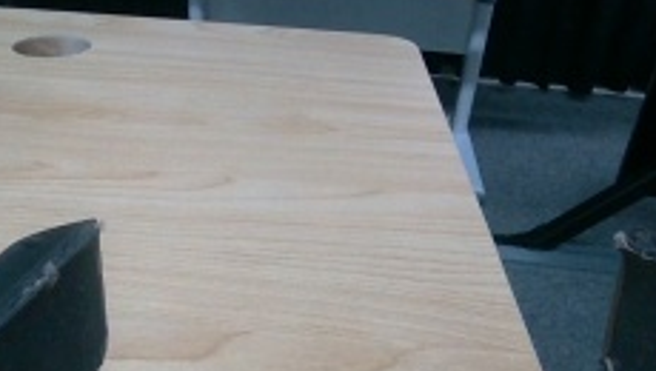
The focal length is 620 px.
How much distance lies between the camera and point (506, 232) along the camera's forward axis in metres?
1.307

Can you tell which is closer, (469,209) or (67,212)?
(67,212)

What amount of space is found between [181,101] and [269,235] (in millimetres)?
141

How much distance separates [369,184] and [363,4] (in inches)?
53.05

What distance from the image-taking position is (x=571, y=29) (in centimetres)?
198.0

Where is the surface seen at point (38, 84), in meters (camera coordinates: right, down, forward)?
(-0.166, -0.058, 0.349)

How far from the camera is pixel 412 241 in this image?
24.2cm

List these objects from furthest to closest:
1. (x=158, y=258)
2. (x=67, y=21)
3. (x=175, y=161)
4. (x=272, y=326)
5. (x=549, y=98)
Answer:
(x=549, y=98)
(x=67, y=21)
(x=175, y=161)
(x=158, y=258)
(x=272, y=326)

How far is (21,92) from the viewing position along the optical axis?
1.103 ft

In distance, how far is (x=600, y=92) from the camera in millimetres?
2100

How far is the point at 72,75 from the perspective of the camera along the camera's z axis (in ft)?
1.201

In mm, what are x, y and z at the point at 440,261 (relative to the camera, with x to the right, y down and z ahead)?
(42, 28, 232)

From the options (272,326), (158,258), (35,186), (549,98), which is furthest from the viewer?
(549,98)

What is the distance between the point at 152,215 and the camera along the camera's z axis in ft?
0.788

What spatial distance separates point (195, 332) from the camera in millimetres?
185

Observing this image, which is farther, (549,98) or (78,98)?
(549,98)

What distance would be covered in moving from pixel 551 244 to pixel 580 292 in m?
0.132

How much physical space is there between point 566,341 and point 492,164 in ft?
2.102

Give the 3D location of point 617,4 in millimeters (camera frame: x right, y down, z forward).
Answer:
(867, -540, 1948)

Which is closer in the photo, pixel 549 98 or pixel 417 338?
pixel 417 338

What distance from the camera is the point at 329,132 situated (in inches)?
12.80

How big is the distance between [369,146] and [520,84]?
1882mm

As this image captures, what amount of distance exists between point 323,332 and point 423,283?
0.151ft
